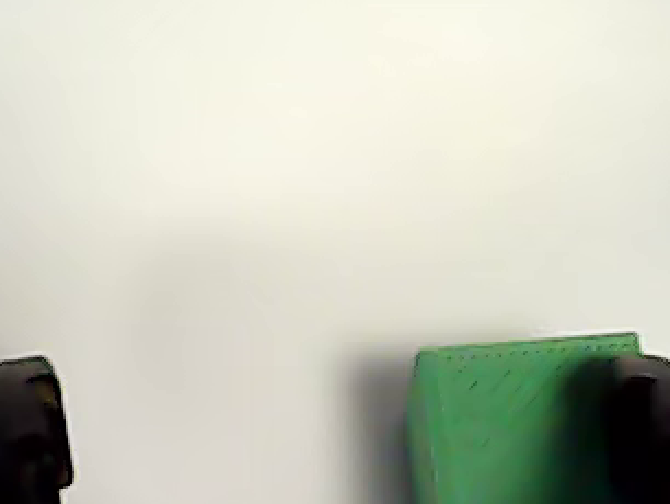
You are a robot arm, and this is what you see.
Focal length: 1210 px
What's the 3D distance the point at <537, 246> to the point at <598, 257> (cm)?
~0.7 centimetres.
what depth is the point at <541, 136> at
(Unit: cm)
~12.7 centimetres.
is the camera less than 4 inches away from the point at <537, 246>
No.
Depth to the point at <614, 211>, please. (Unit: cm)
~12.7 centimetres.
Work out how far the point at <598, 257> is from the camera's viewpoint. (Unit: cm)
~12.7 centimetres.
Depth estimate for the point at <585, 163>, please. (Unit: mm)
~127 millimetres.
